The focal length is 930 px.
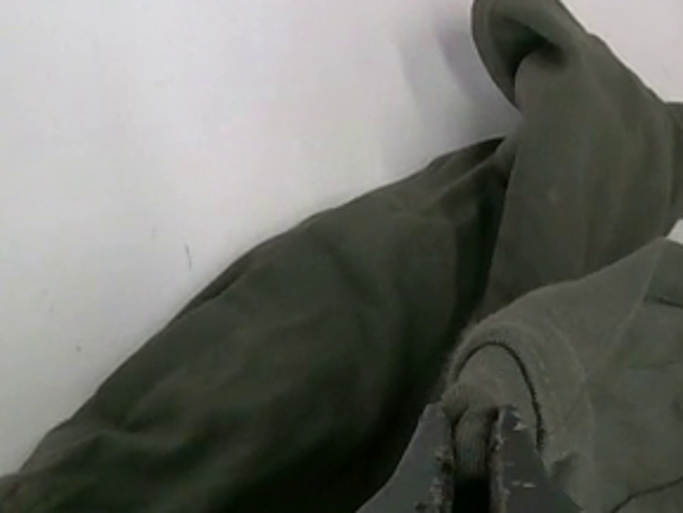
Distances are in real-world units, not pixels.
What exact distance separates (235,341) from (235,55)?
5.67 inches

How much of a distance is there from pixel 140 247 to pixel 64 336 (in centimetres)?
4.7

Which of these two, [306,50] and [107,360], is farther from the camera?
[306,50]

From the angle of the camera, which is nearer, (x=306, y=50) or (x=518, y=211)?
(x=518, y=211)

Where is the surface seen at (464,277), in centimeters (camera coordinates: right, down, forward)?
(5.0, 0.8, 37.0)

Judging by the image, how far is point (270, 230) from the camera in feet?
1.307

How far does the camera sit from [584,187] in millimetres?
365

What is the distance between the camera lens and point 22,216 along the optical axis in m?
0.390

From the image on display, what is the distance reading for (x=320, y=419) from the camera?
0.346 metres

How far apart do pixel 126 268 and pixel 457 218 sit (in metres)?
0.135

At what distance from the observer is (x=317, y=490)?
1.138 ft

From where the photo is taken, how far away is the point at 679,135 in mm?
410

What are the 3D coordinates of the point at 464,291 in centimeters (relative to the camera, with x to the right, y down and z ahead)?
(5.0, 1.4, 36.9)

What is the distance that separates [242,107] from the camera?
421 millimetres

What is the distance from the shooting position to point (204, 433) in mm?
339

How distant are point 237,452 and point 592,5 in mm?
290

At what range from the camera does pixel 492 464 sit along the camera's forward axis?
0.114 meters

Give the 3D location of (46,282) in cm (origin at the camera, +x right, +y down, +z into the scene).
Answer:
(-11.5, 1.1, 38.1)

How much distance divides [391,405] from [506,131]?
5.92 inches

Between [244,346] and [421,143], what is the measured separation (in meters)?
0.132
